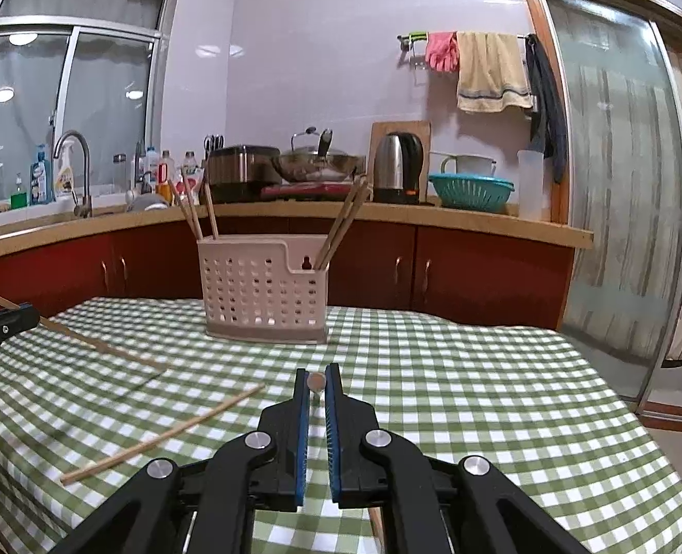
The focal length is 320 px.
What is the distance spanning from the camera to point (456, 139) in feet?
3.661

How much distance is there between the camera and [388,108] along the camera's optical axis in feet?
3.993

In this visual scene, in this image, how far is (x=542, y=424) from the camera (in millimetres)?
257

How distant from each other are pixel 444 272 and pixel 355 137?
88.3cm

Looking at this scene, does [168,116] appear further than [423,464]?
Yes

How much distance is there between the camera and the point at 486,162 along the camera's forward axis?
92.3 centimetres

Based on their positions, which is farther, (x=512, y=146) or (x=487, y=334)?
(x=512, y=146)

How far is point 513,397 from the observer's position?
30.8 centimetres

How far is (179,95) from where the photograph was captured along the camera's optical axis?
135.4cm

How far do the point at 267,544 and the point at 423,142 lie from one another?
4.224 feet

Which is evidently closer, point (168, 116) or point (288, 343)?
point (288, 343)

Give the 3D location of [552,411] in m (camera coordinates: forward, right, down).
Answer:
(0.276, 0.242, 0.144)

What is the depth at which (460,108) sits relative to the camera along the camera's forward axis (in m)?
1.021

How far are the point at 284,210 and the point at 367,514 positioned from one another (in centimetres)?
79.8

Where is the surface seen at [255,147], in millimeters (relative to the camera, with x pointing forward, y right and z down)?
(1127, -320, -507)

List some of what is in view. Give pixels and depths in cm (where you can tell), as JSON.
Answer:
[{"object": "curtained glass door", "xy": [622, 183]}, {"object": "chopstick", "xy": [106, 349], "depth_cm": 36.9}, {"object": "table", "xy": [469, 390], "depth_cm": 32.9}, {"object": "kettle", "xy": [398, 160], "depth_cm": 90.3}, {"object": "pink perforated utensil holder", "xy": [263, 294], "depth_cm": 42.0}]

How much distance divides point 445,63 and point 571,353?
107.2 cm

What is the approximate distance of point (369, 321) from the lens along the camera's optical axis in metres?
0.527
